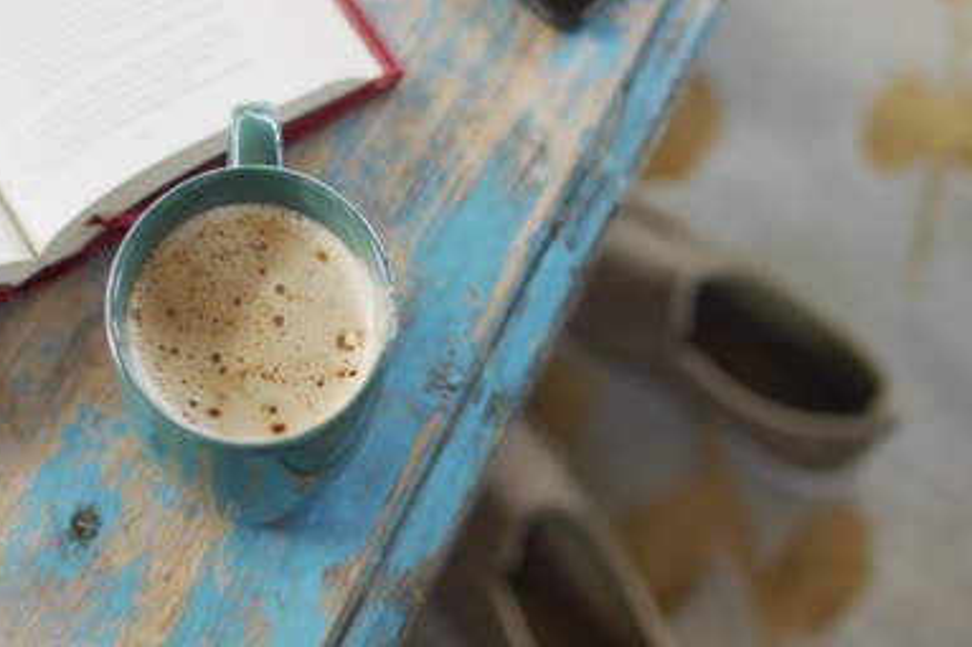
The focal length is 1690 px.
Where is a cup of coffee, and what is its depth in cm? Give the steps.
Position in the image: (249, 328)
Endpoints: (249, 105), (249, 521)
Size in the image = 521 - 105 = 416 px
Actual size ≈ 13.2 cm
Distance = focal length × actual size / size in the image = 1690 × 13.2 / 416 = 53.6 cm
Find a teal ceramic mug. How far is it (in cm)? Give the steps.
Position in the image: (204, 450)
Endpoints: (244, 105), (249, 521)
Size in the image = √((249 - 244)² + (521 - 105)²) = 416 px
Actual size ≈ 13.1 cm
Distance = focal length × actual size / size in the image = 1690 × 13.1 / 416 = 53.2 cm
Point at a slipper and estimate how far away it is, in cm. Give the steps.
Position in the image: (732, 343)
Endpoints: (600, 257), (881, 437)
Size in the image = √((881 - 600)² + (437 - 257)²) = 334 px
Actual size ≈ 18.2 cm
Distance = focal length × actual size / size in the image = 1690 × 18.2 / 334 = 92.1 cm
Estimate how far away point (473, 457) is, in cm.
60.7
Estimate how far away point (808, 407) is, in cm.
91.8
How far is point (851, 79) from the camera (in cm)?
110.6
